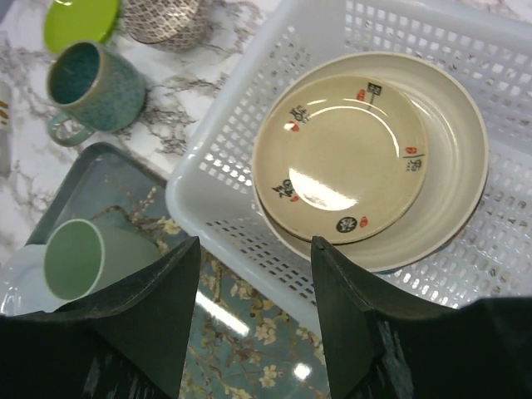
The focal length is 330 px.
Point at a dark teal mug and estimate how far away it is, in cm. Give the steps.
Position in the image: (96, 89)
Opposite edges: (95, 42), (96, 129)
Size in pixels = sqrt((96 - 95)**2 + (129 - 42)**2) = 87 px
Actual size ~ 10.7 cm
Distance = focal length * actual size / size in pixels = 330 * 10.7 / 87 = 40.6 cm
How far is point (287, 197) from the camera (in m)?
0.305
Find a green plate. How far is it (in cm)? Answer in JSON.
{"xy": [72, 21], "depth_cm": 53.8}
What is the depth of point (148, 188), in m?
0.428
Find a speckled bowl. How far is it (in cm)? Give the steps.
Position in the image: (169, 25)
Opposite edges: (125, 25), (207, 25)
Size in pixels = 207 - 125 = 82 px
Actual size ~ 10.7 cm
Distance = focal length * actual size / size in pixels = 330 * 10.7 / 82 = 43.1 cm
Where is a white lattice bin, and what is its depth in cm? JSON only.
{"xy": [485, 49], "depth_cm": 25.1}
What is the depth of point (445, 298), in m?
0.301
